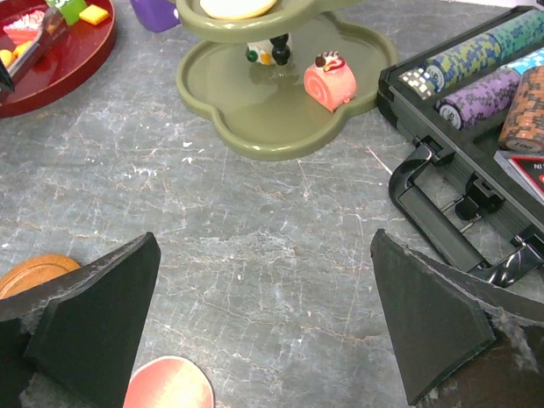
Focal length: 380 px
Q: From where this photo was taken, how far away is the pink cake at pixel column 331, row 85? [cm] No need to be exact.
A: 41 cm.
Q: How wide is the pink cake at pixel column 331, row 85, for grasping purposes? [cm] No need to be exact.
A: 5 cm
Q: Could you work out the distance between the tray at pixel column 69, row 63 and the pink cake at pixel column 331, row 85? [cm] No need to be exact.
A: Somewhere around 41 cm.
Q: Camera distance of the tray at pixel column 69, row 63? [cm] No need to be exact.
A: 57 cm from the camera.
